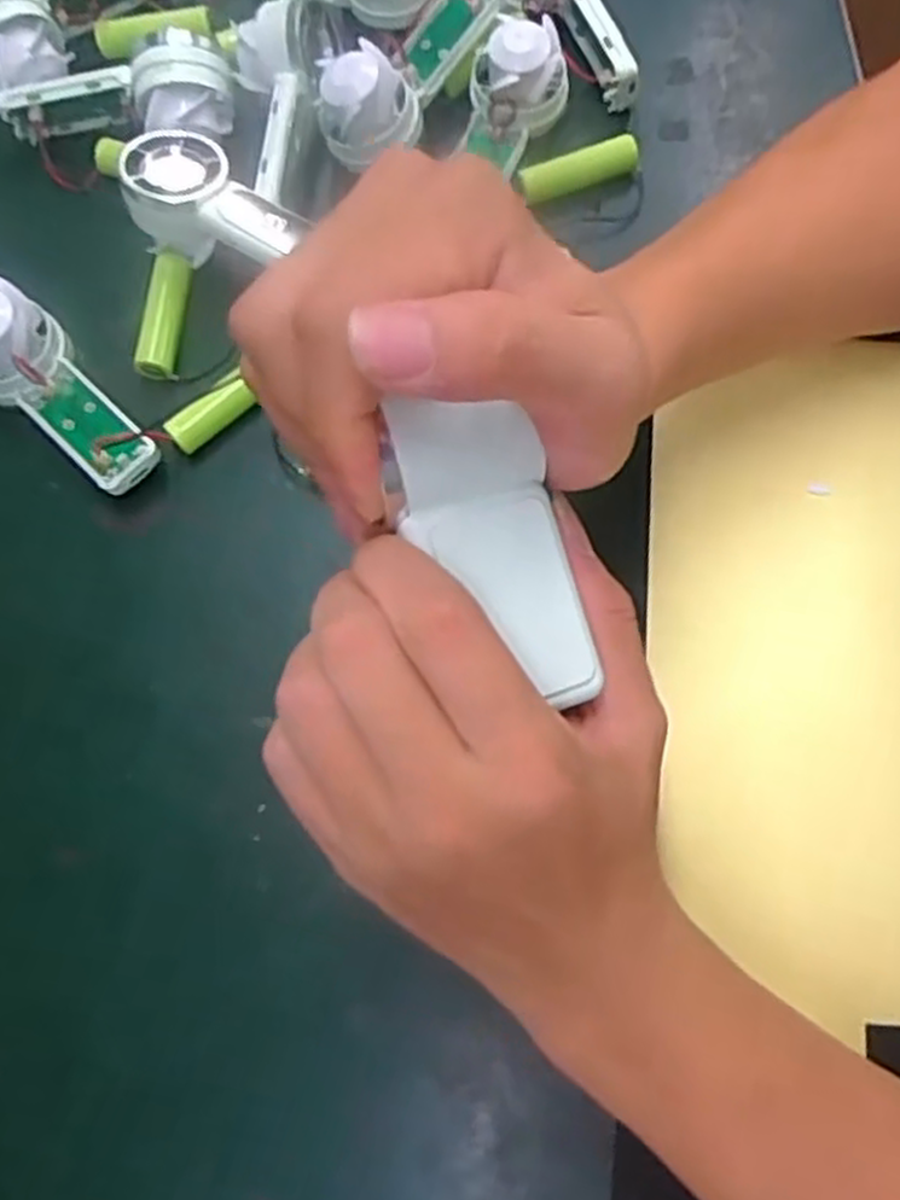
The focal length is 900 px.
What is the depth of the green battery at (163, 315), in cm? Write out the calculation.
Opposite edges: (175, 253), (152, 378)
Real span ≈ 5.0 cm
Span in the image = √((175 − 152)² + (378 − 253)²) = 127 px
Distance from the camera = focal length × real span ÷ span in the image = 900 × 5.0 ÷ 127 = 35.4 cm
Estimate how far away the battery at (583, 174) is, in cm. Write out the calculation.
Opposite edges: (517, 190), (638, 148)
Real span ≈ 5.3 cm
Span in the image = √((638 − 517)² + (190 − 148)²) = 128 px
Distance from the camera = focal length × real span ÷ span in the image = 900 × 5.3 ÷ 128 = 37.3 cm
